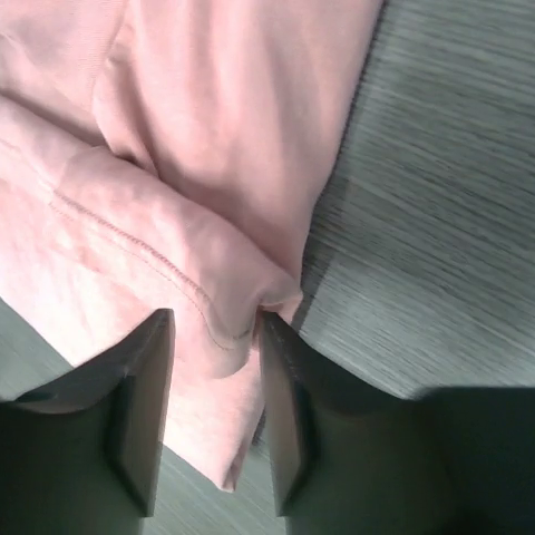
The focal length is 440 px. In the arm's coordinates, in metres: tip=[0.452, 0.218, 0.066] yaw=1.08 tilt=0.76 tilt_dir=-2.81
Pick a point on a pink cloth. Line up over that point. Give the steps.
Pink cloth: pixel (152, 139)
Going straight down, the gripper lands at: (216, 318)
Gap right in the picture ≈ -0.056 m
Gap up in the picture ≈ 0.053 m
Picture right, in the arm's axes = (cos(yaw), sin(yaw)) = (cos(1.08), sin(1.08)) = (0.471, 0.882)
Picture up, in the arm's axes = (-sin(yaw), cos(yaw)) = (-0.882, 0.471)
Move = gap right · picture right + gap up · picture up = -0.056 · (0.471, 0.882) + 0.053 · (-0.882, 0.471) = (-0.073, -0.024) m
Target = tip + move = (0.452, 0.218) + (-0.073, -0.024) = (0.379, 0.194) m
Length of the move = √((-0.073)² + (-0.024)²) = 0.077 m
Lined up before moving (within 0.02 m)? 0.077 ≥ 0.02, so no
